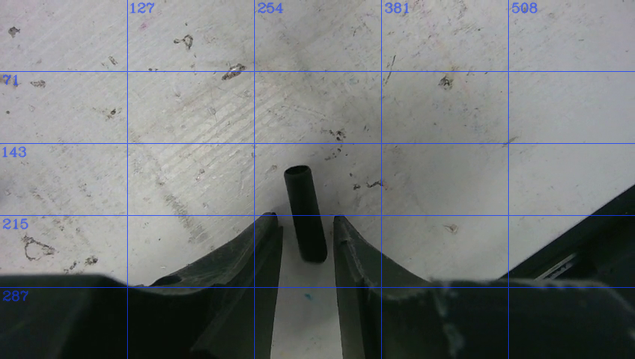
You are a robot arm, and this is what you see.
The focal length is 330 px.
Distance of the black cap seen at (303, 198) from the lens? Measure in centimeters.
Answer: 14.1 centimeters
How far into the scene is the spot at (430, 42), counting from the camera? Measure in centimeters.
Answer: 14.4 centimeters
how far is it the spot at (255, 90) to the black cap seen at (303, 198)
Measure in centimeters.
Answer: 5.2 centimeters
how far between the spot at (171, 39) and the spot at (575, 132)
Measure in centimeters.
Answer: 19.1 centimeters
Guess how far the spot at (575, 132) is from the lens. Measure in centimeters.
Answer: 15.4 centimeters
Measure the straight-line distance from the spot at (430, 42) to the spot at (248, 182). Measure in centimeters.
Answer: 10.3 centimeters
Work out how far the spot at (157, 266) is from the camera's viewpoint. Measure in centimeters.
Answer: 15.1 centimeters
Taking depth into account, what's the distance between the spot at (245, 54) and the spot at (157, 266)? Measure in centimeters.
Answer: 10.5 centimeters
